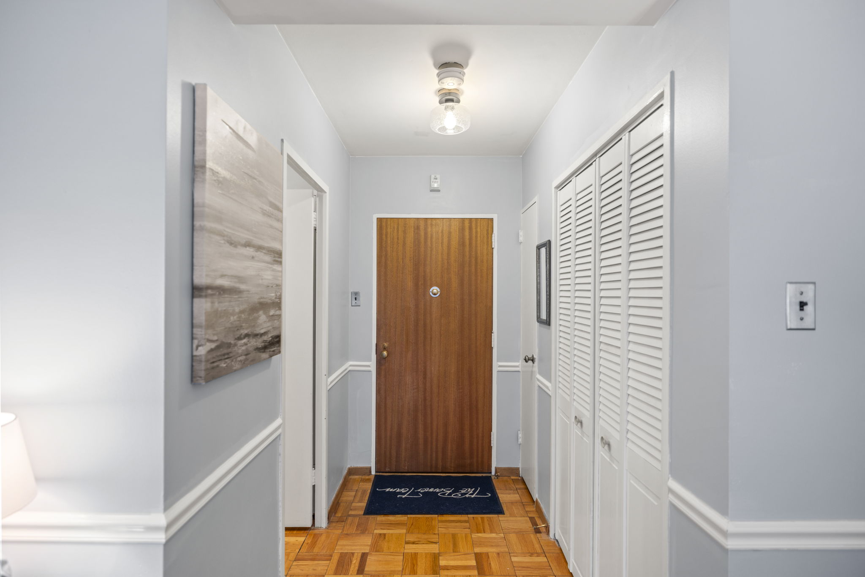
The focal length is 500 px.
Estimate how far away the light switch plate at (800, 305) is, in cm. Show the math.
Opposite edges: (800, 282), (800, 329)
Real size ≈ 10.7 cm
Size in pixels = 329 - 282 = 47 px
Depth = focal length × real size / size in pixels = 500 × 10.7 / 47 = 113.8 cm
